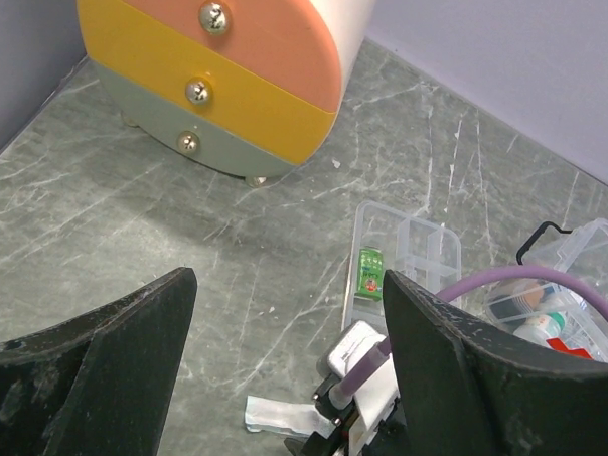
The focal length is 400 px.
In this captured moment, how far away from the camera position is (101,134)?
433mm

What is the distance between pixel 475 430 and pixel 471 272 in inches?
20.54

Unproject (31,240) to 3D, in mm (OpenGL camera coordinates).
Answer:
(-257, -11, -368)

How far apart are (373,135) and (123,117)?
1.116ft

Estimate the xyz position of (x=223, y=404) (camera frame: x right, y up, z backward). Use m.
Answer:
(-0.077, -0.168, -0.373)

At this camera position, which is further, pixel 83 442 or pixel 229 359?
pixel 229 359

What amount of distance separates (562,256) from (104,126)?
545 millimetres

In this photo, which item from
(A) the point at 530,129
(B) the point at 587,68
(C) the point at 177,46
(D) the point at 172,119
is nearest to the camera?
(C) the point at 177,46

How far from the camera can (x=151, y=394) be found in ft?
0.350

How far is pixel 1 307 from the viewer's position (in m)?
0.339

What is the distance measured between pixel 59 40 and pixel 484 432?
1.768ft

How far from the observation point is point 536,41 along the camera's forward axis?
2.006 feet

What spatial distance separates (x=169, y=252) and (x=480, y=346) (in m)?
0.376

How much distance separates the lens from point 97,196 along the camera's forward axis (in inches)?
15.96

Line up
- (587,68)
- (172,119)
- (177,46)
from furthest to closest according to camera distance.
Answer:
(587,68)
(172,119)
(177,46)

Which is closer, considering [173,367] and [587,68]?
[173,367]

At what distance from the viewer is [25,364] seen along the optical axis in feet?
0.193

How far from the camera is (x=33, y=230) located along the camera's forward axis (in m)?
0.372

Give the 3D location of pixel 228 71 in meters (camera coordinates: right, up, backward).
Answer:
(-0.061, 0.126, -0.319)

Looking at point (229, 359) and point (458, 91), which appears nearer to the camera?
point (229, 359)

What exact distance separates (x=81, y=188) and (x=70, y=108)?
3.96 inches

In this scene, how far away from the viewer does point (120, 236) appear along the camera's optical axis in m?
0.399

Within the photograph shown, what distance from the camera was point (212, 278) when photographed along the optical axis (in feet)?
1.367
